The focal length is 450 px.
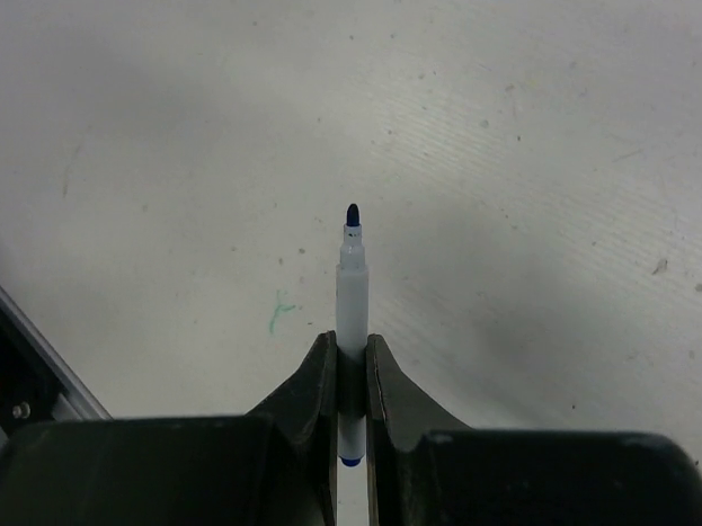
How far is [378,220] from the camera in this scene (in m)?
0.23

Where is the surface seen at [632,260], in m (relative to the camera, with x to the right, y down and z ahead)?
(0.116, -0.001, 0.179)

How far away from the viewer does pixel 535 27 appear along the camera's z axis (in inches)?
7.83

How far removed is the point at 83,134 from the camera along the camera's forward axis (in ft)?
1.14

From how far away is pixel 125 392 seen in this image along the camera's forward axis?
31.6 cm

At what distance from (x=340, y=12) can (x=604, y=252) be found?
0.606ft

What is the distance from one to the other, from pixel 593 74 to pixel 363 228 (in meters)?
0.12

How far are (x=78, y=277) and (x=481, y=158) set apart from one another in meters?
0.31

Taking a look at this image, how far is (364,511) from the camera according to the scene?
9.05 inches

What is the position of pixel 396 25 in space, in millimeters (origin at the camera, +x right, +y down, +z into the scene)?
(23, -123, 230)

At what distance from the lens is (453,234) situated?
8.40 inches

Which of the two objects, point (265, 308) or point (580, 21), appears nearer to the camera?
point (580, 21)

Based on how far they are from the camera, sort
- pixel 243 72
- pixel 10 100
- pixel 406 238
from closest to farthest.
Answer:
pixel 406 238, pixel 243 72, pixel 10 100

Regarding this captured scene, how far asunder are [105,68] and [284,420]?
1.172 ft

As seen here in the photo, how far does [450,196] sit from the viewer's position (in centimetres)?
21.5

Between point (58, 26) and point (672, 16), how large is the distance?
1.394 feet

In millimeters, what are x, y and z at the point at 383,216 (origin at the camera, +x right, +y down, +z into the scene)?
(17, -24, 230)

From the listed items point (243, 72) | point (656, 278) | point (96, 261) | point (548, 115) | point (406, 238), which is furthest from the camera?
point (96, 261)

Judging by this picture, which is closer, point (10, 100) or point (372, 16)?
point (372, 16)

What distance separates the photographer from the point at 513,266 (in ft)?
0.66

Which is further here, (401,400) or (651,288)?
(651,288)

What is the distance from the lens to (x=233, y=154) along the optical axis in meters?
0.28

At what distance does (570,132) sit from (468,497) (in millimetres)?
197
